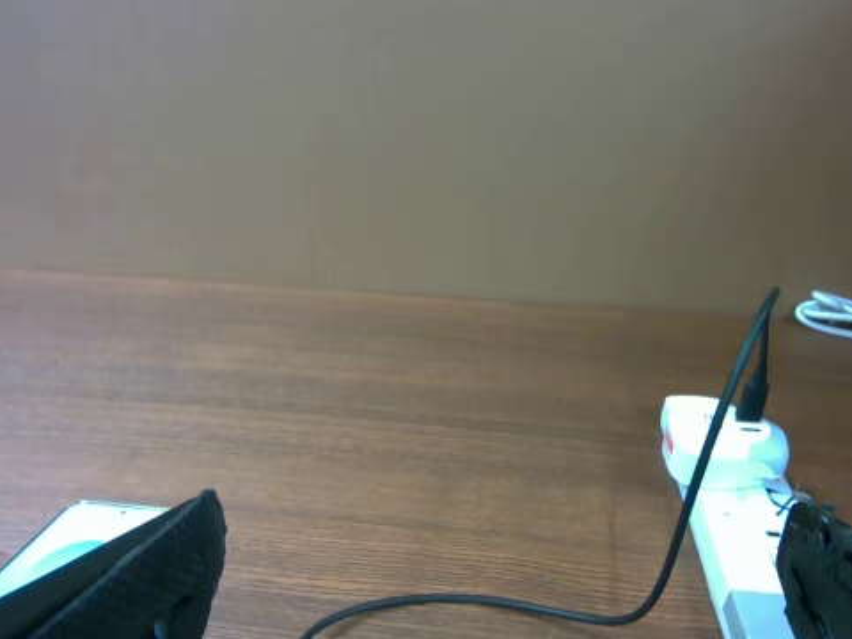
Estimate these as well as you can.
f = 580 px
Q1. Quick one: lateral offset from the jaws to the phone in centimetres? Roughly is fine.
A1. It comes to 23 cm to the left.

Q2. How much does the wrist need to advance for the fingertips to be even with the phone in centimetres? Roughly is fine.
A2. Still 17 cm.

